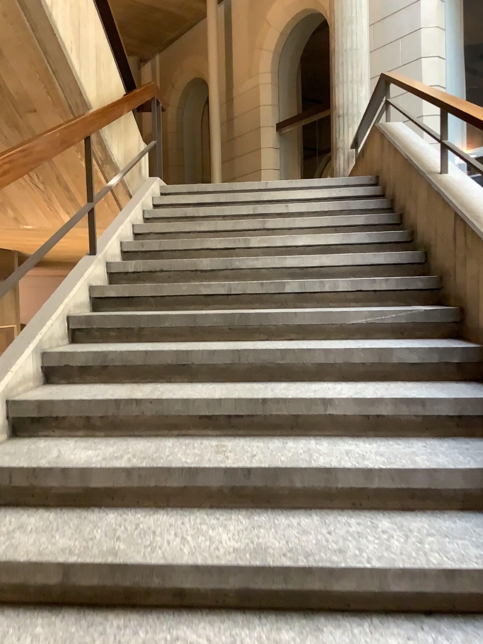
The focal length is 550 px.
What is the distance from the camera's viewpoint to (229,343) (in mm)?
2607

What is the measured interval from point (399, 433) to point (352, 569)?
72 centimetres

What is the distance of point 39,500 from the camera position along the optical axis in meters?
1.83

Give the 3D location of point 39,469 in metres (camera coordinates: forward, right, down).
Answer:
(1.83, -0.67, 0.49)

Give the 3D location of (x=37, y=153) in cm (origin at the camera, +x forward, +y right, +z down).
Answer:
(248, -93, -77)

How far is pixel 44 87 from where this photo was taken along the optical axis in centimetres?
360

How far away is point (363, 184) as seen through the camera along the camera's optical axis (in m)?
4.58

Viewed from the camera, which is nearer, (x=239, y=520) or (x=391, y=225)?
(x=239, y=520)

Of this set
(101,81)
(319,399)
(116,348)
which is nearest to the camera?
(319,399)

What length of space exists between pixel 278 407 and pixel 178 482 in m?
0.51

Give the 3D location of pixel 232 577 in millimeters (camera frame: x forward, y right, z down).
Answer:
(1452, -24, 672)

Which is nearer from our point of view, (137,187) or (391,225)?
(391,225)

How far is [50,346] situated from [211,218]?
1.90 m

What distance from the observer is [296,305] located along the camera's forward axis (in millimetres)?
2875

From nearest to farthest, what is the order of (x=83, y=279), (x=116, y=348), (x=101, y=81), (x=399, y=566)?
(x=399, y=566) < (x=116, y=348) < (x=83, y=279) < (x=101, y=81)

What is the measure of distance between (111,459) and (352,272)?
1.94 meters

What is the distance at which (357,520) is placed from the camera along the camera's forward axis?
1.66 meters

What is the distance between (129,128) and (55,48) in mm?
1356

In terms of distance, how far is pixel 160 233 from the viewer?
3884mm

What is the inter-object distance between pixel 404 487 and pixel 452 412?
0.45m

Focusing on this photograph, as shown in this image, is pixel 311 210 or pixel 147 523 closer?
pixel 147 523

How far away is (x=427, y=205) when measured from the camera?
318 centimetres

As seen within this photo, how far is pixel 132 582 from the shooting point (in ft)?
4.92
